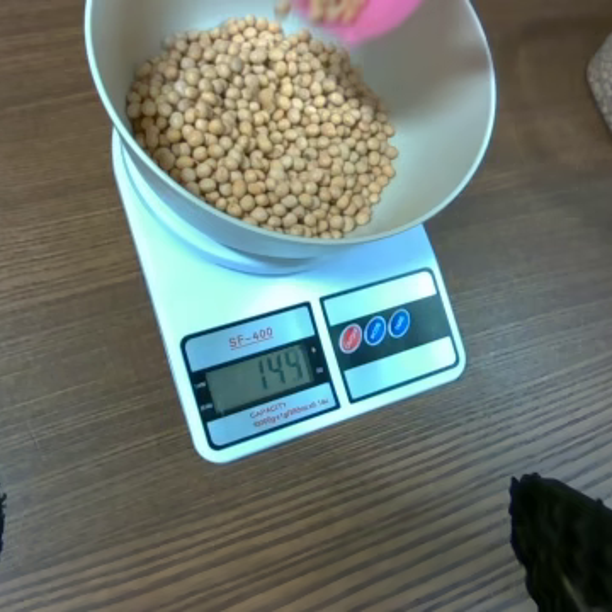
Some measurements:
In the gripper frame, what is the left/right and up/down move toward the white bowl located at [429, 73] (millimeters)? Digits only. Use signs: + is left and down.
[-76, -57]
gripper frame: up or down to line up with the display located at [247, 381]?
down
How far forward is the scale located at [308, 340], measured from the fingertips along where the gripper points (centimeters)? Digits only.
16.9
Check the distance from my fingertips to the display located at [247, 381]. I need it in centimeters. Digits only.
17.0
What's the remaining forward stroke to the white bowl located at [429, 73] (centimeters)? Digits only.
21.5
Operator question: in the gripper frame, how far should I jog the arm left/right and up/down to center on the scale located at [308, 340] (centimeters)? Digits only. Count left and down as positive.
[-1.9, 6.4]
